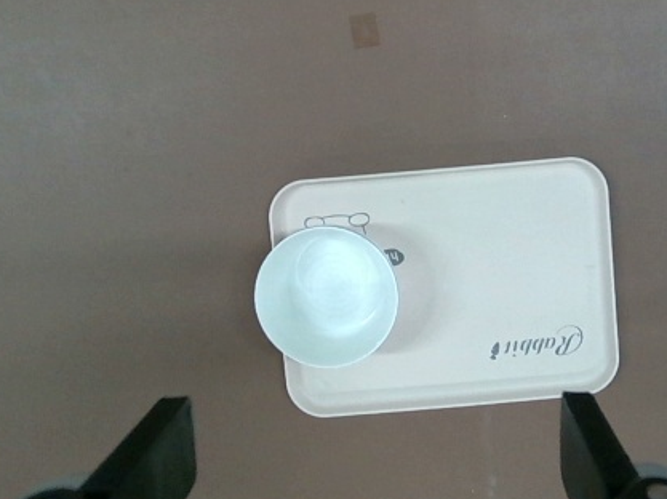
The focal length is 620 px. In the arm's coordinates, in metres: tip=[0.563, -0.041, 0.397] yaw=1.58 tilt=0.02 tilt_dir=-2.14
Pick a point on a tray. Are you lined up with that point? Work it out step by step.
Tray: at (498, 248)
Going straight down, the gripper lands at: (416, 206)
Gap right in the picture ≈ 0.074 m
Gap up in the picture ≈ -0.041 m
Picture right, in the arm's axes = (cos(yaw), sin(yaw)) = (cos(1.58), sin(1.58)) = (-0.009, 1.000)
Picture up, in the arm's axes = (-sin(yaw), cos(yaw)) = (-1.000, -0.009)
Move = gap right · picture right + gap up · picture up = 0.074 · (-0.009, 1.000) + (-0.041) · (-1.000, -0.009) = (0.040, 0.074) m
Goal = tip + move = (0.563, -0.041) + (0.040, 0.074) = (0.603, 0.033) m
Distance to move = √(0.040² + 0.074²) = 0.084 m
Lined up (within 0.02 m)? 0.084 ≥ 0.02, so no
